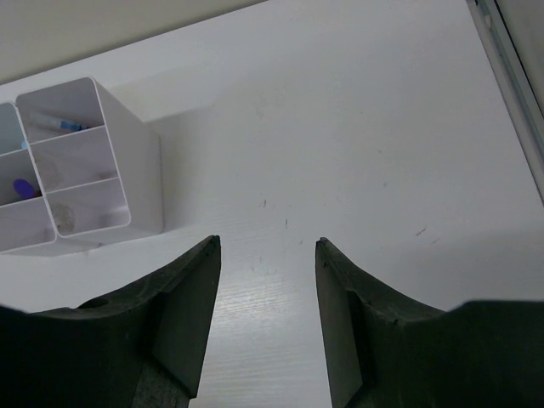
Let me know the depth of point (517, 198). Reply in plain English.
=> It's 34.5 cm away.
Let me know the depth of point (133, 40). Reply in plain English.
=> It's 51.4 cm away.
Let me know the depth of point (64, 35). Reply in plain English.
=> It's 48.4 cm away.
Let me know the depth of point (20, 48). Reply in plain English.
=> It's 49.5 cm away.
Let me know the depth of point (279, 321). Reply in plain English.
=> It's 36.8 cm away.
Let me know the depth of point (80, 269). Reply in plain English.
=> It's 43.9 cm away.
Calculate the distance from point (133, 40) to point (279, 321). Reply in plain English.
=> My estimate is 46.9 cm.
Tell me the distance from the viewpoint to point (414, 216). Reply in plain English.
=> Point (414, 216) sits about 36.3 cm away.
